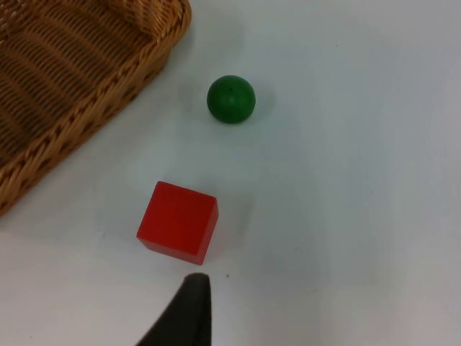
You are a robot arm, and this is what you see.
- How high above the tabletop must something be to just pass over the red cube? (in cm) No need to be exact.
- ~5 centimeters
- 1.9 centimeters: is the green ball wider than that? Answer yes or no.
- Yes
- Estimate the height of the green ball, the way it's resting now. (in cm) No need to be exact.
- ~4 centimeters
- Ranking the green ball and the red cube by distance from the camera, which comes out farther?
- The green ball
